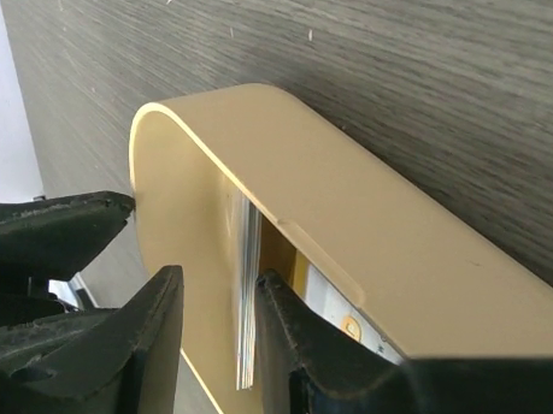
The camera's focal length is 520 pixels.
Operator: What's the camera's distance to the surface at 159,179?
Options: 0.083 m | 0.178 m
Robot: 0.178 m
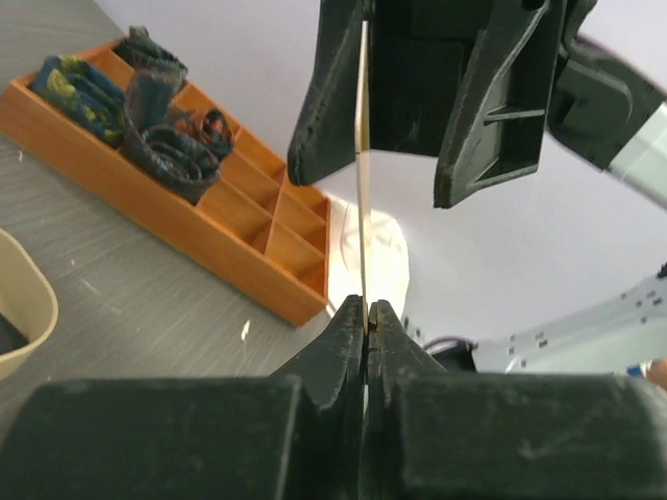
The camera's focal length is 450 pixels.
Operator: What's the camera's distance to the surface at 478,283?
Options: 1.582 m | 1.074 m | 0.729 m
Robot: 0.729 m
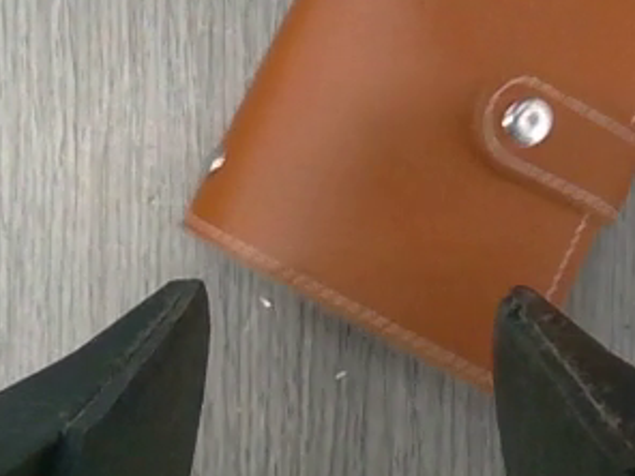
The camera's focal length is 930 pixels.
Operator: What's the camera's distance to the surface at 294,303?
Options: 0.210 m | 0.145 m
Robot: 0.210 m
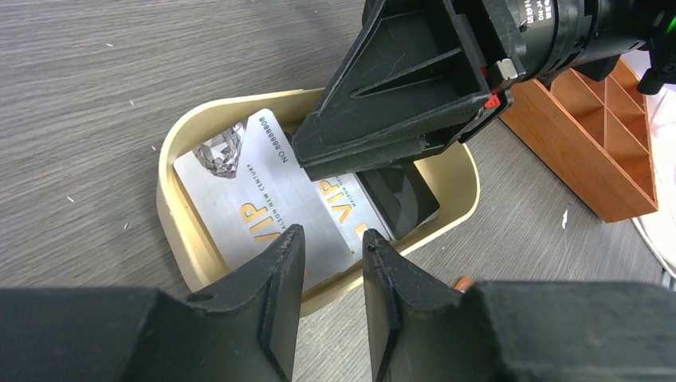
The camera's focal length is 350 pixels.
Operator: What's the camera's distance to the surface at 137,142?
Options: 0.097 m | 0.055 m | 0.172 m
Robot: 0.172 m
